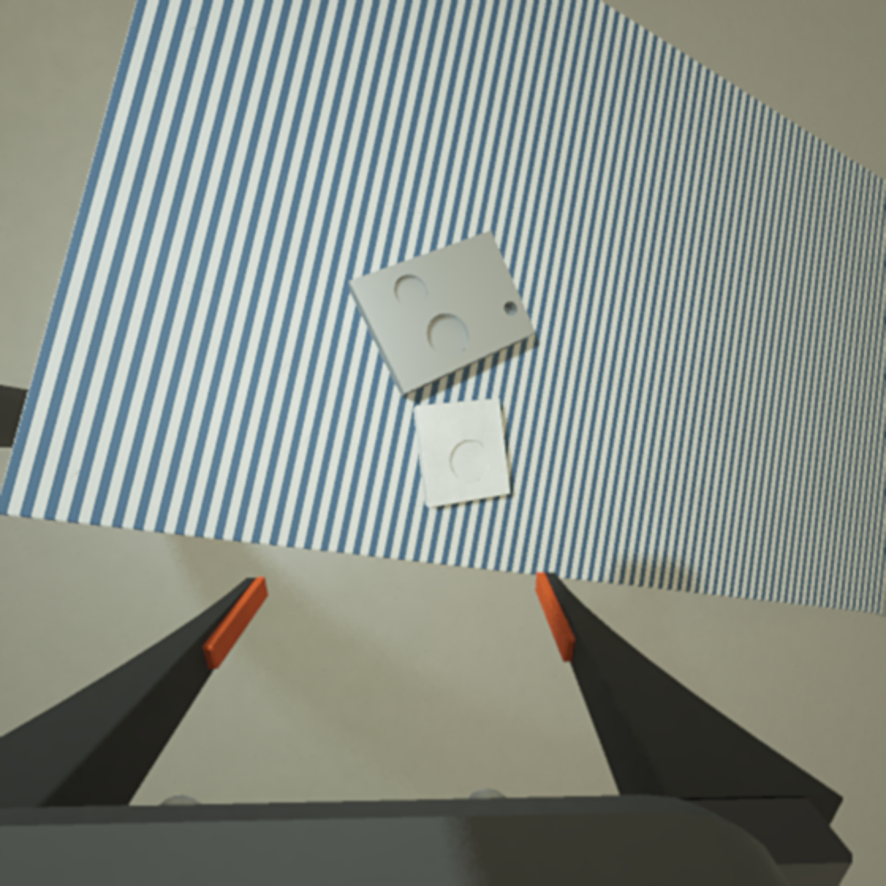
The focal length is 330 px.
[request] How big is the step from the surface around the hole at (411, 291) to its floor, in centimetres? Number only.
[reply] 0.4
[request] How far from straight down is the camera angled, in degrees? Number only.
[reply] 15
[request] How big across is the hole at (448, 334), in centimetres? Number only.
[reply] 3.7
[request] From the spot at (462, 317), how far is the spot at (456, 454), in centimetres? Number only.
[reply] 11.7
